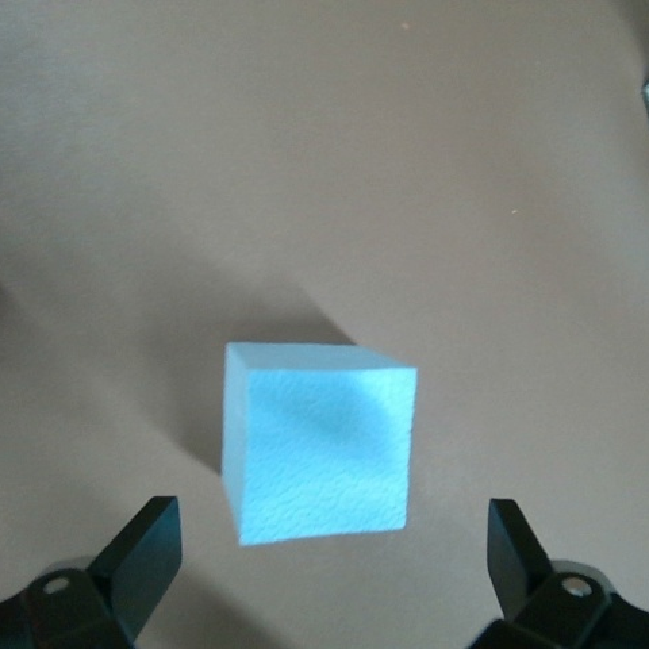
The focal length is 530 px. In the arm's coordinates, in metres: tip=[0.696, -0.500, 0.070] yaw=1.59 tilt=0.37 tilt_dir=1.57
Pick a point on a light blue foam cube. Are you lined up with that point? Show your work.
Light blue foam cube: pixel (319, 438)
Where the gripper would land: (320, 510)
Error right in the image ≈ 0.000 m
Error up in the image ≈ 0.025 m
Image right, in the arm's axes = (cos(yaw), sin(yaw)) = (cos(1.59), sin(1.59)) = (-0.019, 1.000)
Image up, in the arm's axes = (-sin(yaw), cos(yaw)) = (-1.000, -0.019)
Move = error right · image right + error up · image up = 0.000 · (-0.019, 1.000) + 0.025 · (-1.000, -0.019) = (-0.025, 0.000) m
New position = tip + move = (0.696, -0.500) + (-0.025, 0.000) = (0.671, -0.500) m
Distance to move = √((-0.025)² + 0.000²) = 0.025 m
Lined up (within 0.02 m)? 0.025 ≥ 0.02, so no
